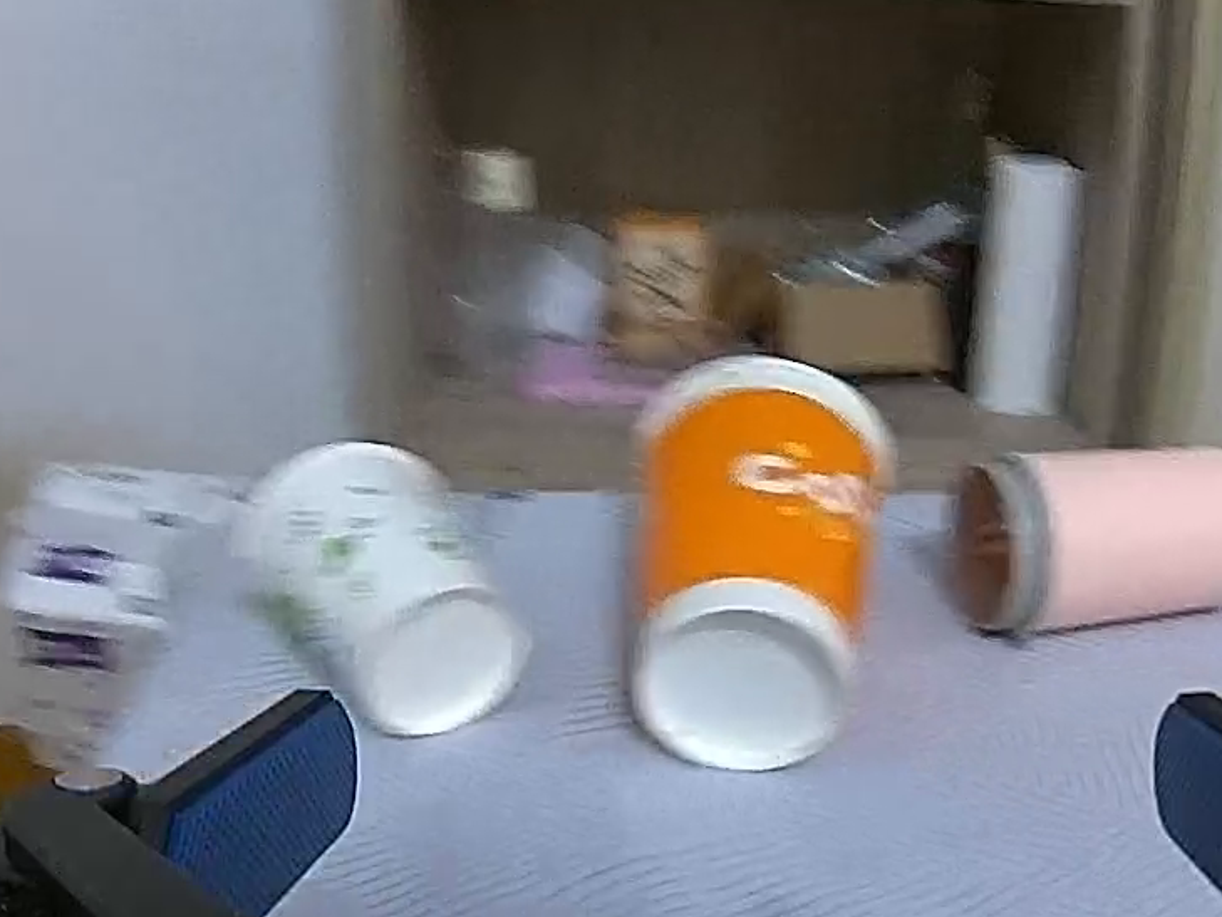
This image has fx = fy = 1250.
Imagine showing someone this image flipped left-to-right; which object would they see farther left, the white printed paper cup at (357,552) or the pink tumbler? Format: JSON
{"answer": "the pink tumbler"}
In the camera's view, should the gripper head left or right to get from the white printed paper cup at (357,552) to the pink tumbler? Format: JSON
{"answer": "right"}
